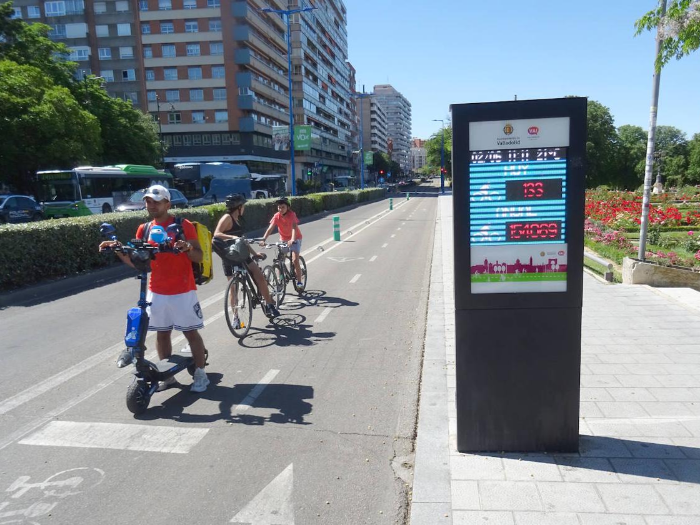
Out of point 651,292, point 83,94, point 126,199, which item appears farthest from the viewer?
point 83,94

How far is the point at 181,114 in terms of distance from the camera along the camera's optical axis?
61.6 m

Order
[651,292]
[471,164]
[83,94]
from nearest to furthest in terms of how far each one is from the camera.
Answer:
[471,164]
[651,292]
[83,94]

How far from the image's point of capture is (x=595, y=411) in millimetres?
4387

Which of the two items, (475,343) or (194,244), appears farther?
(194,244)

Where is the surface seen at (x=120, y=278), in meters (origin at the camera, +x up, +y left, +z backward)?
(-0.36, 5.25, -12.34)

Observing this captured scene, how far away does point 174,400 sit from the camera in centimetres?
498

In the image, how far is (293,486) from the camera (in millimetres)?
3527

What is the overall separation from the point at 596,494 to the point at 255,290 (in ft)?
16.7

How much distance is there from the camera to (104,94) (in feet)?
142

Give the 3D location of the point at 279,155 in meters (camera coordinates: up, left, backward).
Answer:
(14.34, 9.55, -72.87)

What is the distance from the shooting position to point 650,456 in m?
3.64

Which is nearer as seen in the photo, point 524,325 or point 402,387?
point 524,325

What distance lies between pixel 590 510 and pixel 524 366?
3.10ft

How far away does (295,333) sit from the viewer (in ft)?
23.7

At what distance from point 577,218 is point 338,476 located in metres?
2.31

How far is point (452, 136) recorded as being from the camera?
11.3 ft

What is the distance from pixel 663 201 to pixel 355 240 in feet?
57.0

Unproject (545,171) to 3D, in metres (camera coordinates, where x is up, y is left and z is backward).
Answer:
(0.59, -1.26, -3.51)

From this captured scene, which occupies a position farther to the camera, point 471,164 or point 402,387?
point 402,387

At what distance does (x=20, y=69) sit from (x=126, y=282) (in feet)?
76.4

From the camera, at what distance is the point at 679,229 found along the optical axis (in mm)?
17997

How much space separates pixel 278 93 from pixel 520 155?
7132cm
